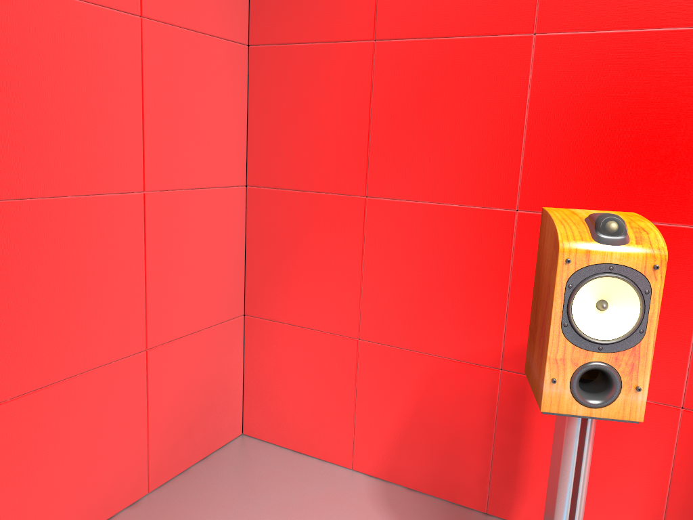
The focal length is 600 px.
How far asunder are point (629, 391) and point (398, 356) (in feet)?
3.02

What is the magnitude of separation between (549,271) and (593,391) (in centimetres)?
27

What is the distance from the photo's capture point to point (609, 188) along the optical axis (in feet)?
5.43

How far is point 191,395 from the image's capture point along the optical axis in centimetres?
212

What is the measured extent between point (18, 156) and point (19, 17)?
321 mm

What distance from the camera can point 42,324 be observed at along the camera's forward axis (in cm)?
156

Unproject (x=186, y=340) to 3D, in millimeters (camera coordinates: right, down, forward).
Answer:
(-549, 278, 2060)

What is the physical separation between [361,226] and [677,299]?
966 millimetres

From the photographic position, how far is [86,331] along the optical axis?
1687 millimetres

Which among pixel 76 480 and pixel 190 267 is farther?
pixel 190 267

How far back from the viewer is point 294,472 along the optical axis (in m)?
2.17

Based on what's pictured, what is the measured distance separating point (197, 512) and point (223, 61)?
1.48 meters

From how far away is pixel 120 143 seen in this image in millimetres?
1707

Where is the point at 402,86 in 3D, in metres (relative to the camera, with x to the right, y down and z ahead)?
(0.18, -0.55, 1.90)

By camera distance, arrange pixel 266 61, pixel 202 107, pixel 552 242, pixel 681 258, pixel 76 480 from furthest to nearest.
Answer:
pixel 266 61 > pixel 202 107 > pixel 76 480 > pixel 681 258 > pixel 552 242

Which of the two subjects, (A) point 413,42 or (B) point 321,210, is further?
(B) point 321,210

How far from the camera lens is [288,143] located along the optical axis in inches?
83.7

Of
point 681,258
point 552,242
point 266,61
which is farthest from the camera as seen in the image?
point 266,61

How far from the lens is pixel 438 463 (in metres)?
2.03

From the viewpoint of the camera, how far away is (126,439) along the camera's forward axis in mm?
1873

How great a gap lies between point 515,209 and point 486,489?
0.92 meters

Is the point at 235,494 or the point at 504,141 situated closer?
the point at 504,141

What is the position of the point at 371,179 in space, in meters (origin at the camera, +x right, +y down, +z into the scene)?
(0.08, -0.27, 1.99)
